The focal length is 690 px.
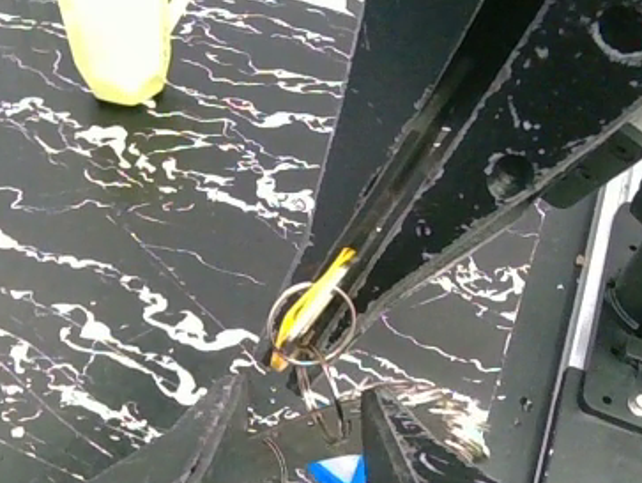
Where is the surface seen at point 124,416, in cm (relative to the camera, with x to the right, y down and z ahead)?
(-11.9, 10.6, 40.8)

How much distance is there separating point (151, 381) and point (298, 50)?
1.202 ft

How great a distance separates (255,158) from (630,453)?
0.35 meters

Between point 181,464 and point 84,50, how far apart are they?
0.51 meters

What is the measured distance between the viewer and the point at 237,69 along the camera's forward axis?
637mm

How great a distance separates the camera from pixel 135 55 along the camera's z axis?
1.808ft

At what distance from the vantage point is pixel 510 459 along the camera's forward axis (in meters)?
0.42

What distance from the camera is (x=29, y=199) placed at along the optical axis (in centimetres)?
51.5

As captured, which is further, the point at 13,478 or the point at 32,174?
the point at 32,174

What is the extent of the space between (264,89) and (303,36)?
0.300 feet

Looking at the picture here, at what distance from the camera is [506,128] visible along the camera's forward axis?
0.12 metres

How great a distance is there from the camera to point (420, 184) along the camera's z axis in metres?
0.13

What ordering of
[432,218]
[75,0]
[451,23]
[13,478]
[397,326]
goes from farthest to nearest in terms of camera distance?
[75,0], [397,326], [13,478], [432,218], [451,23]

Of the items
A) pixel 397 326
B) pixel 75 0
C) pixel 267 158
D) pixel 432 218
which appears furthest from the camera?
pixel 267 158

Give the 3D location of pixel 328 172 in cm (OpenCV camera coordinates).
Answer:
(0.1, -1.3, 13.8)

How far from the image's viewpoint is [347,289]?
0.469 ft

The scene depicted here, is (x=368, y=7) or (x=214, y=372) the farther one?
(x=214, y=372)

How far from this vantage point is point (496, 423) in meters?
0.43

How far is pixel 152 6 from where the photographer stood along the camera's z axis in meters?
0.53

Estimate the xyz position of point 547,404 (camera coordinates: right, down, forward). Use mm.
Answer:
(150, 108, 449)

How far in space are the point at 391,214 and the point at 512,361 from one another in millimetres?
361

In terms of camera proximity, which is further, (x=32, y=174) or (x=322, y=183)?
(x=32, y=174)

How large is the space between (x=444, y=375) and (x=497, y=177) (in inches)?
13.48
